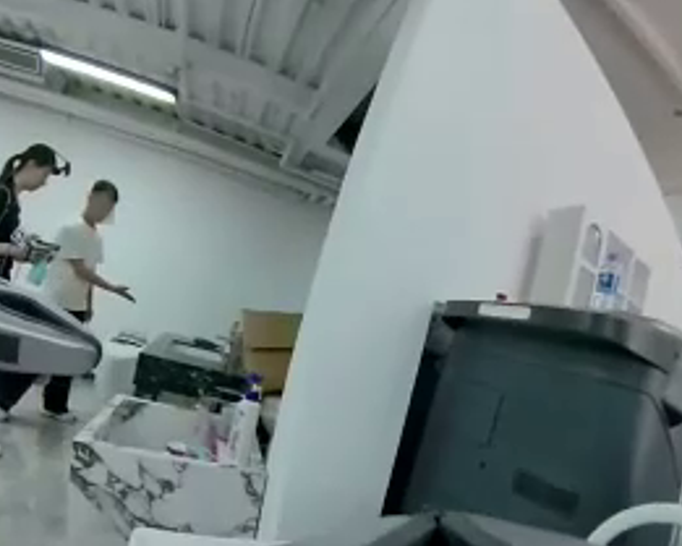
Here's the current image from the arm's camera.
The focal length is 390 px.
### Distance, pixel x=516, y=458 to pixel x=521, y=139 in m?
Roughly 1.91 m.

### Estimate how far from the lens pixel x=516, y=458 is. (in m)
Depth: 0.61 m.

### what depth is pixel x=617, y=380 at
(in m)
Estimated at 0.52 m.

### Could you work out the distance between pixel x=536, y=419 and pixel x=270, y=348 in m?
Best guess: 1.74 m.

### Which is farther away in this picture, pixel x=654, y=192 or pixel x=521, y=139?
My answer is pixel x=654, y=192.

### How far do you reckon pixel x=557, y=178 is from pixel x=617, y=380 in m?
~1.97 m

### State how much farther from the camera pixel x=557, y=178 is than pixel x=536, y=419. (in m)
Estimated 1.52 m.

